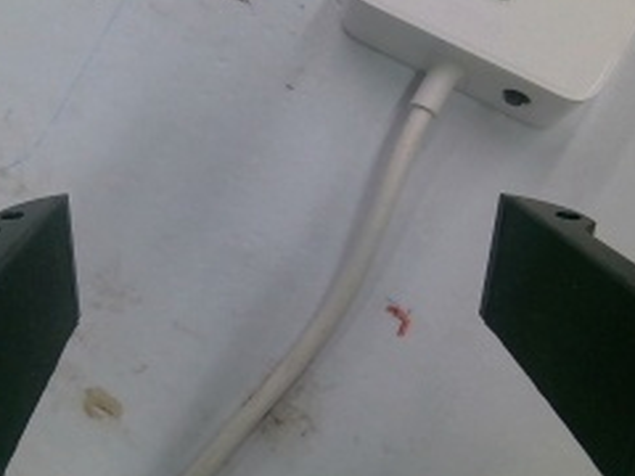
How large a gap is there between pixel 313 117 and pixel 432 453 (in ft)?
0.409

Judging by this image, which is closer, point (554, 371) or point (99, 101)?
point (554, 371)

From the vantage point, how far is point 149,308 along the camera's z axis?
0.207m

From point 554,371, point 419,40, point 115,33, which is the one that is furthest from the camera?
point 115,33

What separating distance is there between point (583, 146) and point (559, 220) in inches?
4.98

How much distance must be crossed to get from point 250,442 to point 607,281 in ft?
0.491

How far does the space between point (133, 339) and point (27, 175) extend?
0.077 meters

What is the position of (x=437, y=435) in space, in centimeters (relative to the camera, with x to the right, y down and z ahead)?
(4.0, 6.7, 20.5)

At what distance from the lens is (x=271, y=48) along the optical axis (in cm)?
21.6

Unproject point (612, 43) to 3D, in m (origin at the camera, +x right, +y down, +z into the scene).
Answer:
(0.088, -0.059, 0.188)

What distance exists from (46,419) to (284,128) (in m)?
0.140

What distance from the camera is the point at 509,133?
0.702 ft

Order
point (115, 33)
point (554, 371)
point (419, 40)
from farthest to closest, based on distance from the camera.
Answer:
point (115, 33), point (419, 40), point (554, 371)

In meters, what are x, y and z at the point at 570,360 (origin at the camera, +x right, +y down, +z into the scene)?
(0.038, 0.019, 0.094)

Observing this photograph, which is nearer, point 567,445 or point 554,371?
point 554,371

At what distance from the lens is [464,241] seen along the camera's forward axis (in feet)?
0.691

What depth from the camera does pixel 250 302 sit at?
208mm

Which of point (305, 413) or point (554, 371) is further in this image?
point (305, 413)

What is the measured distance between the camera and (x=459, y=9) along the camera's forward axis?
0.615ft

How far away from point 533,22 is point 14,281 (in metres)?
0.172

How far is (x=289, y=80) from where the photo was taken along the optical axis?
0.215m

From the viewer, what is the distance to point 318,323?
20.5cm

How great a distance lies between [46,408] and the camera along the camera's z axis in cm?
20.3
